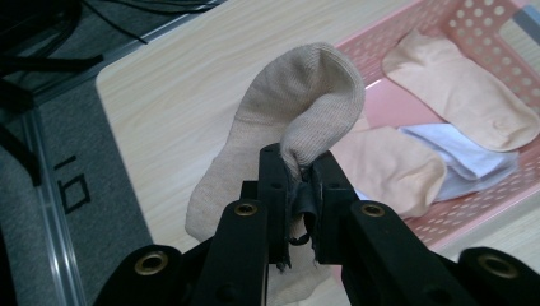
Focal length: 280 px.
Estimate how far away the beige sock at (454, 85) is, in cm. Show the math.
True size ≈ 18.1 cm
Edge pixels: (399, 43), (528, 142)
Apparent size = √((528 - 399)² + (142 - 43)²) = 163 px
Distance = focal length · true size / apparent size = 280 · 18.1 / 163 = 31.1 cm
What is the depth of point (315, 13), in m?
0.395
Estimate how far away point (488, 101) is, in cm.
32.4
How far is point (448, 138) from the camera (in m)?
0.312
